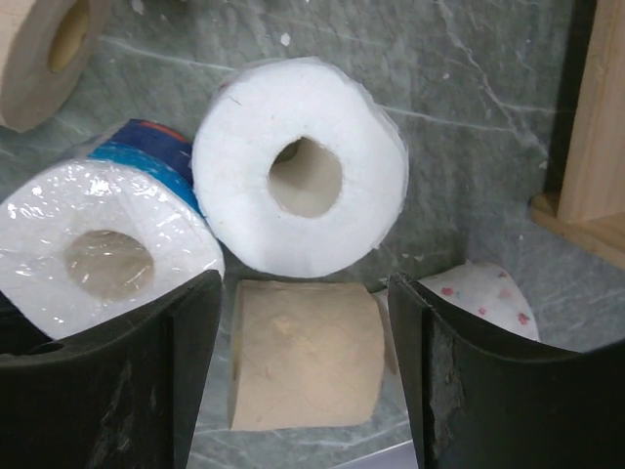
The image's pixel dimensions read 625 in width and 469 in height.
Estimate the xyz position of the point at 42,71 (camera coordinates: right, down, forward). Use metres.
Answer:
(-0.136, -0.078, 0.186)

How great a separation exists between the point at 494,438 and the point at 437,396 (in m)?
0.03

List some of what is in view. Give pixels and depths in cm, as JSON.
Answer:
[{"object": "blue-wrapped roll", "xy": [98, 244], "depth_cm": 18.8}, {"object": "tan roll", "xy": [303, 366], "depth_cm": 26.6}, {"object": "printed white roll", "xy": [483, 298], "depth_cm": 31.5}]

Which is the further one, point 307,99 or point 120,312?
point 120,312

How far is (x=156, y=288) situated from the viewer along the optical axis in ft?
0.66

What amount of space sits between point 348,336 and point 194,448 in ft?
0.84

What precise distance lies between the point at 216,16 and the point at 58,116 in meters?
0.12

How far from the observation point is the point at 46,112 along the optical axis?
22.0 centimetres

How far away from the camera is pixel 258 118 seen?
173 millimetres

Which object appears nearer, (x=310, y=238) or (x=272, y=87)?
(x=272, y=87)

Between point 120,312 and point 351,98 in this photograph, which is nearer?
point 351,98

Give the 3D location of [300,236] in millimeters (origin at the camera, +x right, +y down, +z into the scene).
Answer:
(-10, 3, 204)

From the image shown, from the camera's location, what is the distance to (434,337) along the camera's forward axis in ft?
0.32

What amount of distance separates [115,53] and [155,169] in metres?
0.12

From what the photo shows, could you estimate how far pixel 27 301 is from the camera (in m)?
0.19

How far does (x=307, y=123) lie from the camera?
179mm

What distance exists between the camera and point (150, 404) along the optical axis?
8.2cm

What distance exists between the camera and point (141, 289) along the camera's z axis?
0.20 metres
